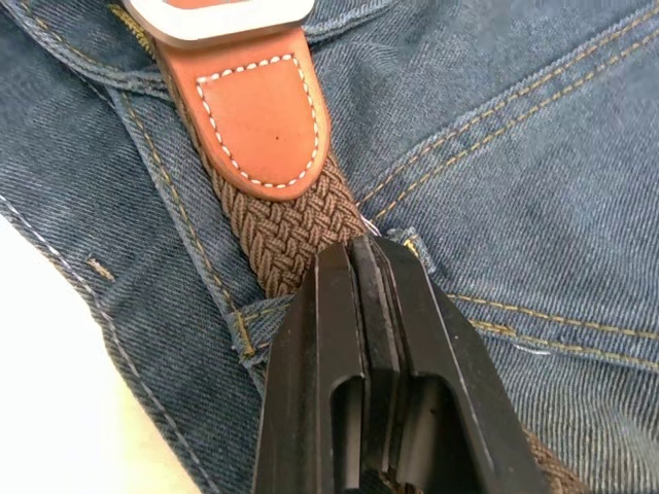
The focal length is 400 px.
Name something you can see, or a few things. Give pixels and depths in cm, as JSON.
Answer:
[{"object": "braid", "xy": [292, 221], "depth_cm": 9.3}]

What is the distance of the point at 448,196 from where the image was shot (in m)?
0.105

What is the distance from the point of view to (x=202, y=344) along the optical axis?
91 mm

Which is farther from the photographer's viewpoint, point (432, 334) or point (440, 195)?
point (440, 195)

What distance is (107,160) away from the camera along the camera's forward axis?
100mm

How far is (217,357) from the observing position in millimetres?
91

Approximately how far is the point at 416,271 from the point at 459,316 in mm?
13

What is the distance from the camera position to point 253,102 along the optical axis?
0.091 metres

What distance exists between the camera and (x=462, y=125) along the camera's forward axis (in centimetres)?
11.0

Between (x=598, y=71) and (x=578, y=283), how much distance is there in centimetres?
6.9

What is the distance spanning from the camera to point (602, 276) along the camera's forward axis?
0.101 metres

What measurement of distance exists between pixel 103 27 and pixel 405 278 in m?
0.096

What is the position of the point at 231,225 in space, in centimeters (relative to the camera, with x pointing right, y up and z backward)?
(-2.3, 0.4, -9.5)

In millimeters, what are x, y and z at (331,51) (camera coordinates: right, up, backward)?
(1, 53, -113)

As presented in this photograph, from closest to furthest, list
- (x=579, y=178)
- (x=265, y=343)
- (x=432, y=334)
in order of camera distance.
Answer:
(x=432, y=334) < (x=265, y=343) < (x=579, y=178)

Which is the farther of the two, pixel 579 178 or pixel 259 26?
pixel 579 178

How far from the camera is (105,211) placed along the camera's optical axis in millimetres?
97

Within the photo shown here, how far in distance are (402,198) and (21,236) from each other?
0.093 m
